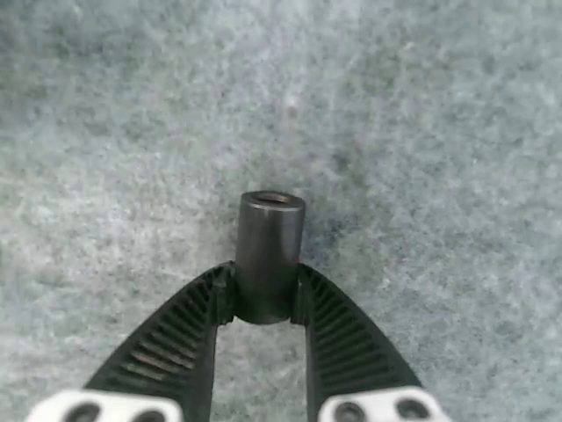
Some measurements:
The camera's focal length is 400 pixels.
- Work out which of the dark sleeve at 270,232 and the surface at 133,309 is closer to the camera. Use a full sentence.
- Looking at the dark sleeve at 270,232 and the surface at 133,309, the camera sits closer to the dark sleeve at 270,232.
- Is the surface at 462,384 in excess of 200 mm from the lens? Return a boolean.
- False
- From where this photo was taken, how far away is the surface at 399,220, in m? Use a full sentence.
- The range from the camera to the surface at 399,220 is 0.124 m.
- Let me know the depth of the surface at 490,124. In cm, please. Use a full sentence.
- The z-distance from the camera to the surface at 490,124 is 11.8 cm.
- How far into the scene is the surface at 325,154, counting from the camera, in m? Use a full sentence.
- The estimated depth of the surface at 325,154 from the camera is 0.119 m.
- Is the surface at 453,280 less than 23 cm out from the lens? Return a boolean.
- True
